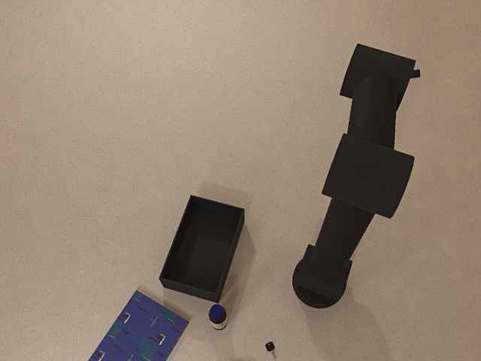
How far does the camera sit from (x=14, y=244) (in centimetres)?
138.3

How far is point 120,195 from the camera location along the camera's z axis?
4.777 feet

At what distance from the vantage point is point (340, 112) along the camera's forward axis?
1594 mm

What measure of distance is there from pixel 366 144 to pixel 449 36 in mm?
1217

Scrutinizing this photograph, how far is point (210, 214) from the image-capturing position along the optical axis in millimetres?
1419

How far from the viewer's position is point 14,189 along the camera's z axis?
4.817 ft

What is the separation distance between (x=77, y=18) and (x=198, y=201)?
0.939 metres

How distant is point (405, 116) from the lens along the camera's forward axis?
1.584 m

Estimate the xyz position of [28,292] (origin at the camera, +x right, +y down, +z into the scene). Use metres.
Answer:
(-0.578, 0.305, 1.317)

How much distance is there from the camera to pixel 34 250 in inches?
54.10

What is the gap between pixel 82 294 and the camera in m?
1.313

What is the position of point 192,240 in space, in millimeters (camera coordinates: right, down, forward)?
(-139, 171, 1381)

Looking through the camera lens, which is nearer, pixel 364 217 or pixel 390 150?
pixel 390 150

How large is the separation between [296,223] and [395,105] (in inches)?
23.30

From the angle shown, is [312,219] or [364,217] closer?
[364,217]

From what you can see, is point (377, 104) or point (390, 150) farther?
point (377, 104)
